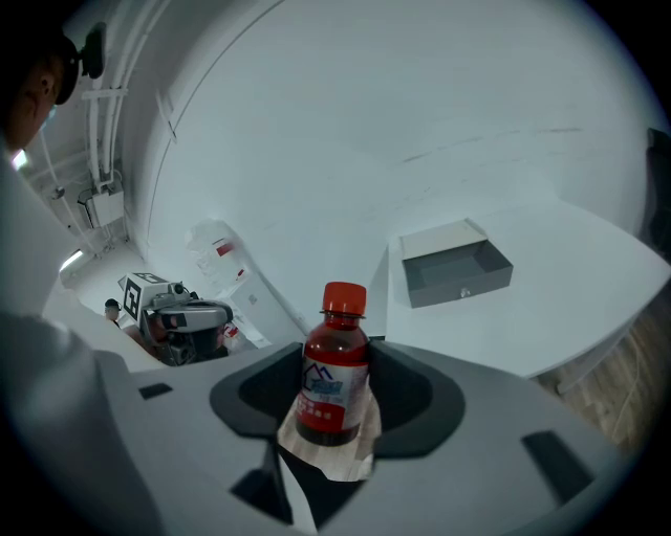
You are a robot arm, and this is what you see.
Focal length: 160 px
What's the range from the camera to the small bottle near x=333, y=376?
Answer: Roughly 3 in from the viewpoint.
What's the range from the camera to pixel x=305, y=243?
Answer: Roughly 31 in from the viewpoint.
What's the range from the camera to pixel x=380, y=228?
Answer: Roughly 26 in from the viewpoint.
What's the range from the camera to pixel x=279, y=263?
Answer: Roughly 36 in from the viewpoint.
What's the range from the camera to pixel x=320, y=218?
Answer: Roughly 28 in from the viewpoint.
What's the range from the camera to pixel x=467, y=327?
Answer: Roughly 9 in from the viewpoint.
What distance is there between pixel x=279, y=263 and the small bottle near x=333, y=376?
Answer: About 36 in.
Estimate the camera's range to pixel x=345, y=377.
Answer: Approximately 3 in.
